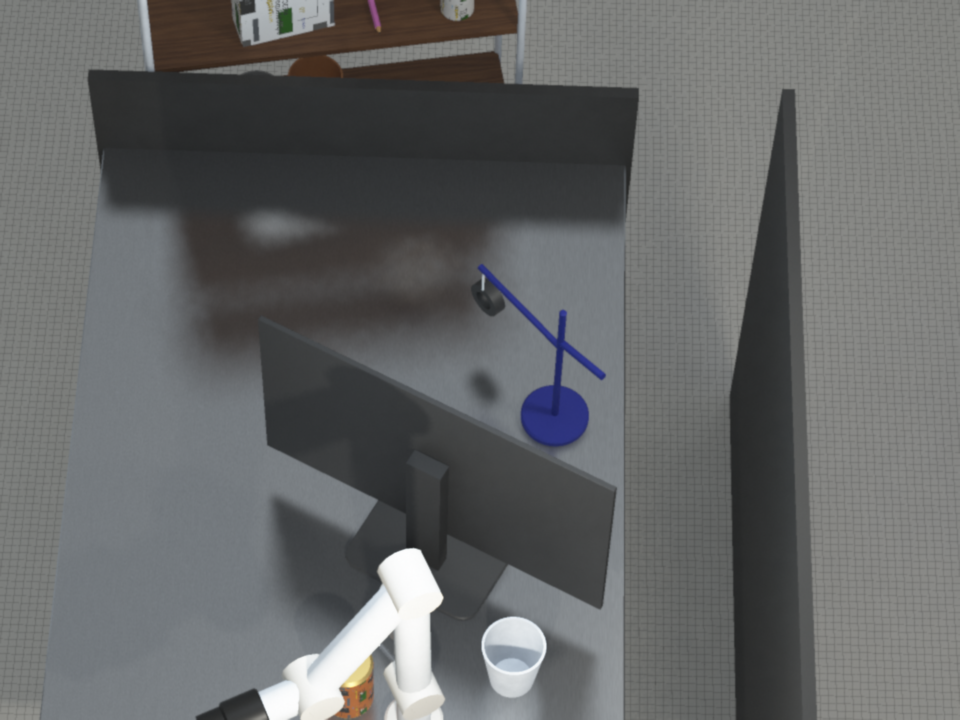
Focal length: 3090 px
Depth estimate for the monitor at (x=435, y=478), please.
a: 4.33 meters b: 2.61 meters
a
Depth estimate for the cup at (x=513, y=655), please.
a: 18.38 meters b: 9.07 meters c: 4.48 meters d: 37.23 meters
c
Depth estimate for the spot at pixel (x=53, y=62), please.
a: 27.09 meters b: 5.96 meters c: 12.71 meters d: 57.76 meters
b
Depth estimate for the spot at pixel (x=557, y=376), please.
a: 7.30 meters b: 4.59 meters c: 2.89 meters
b
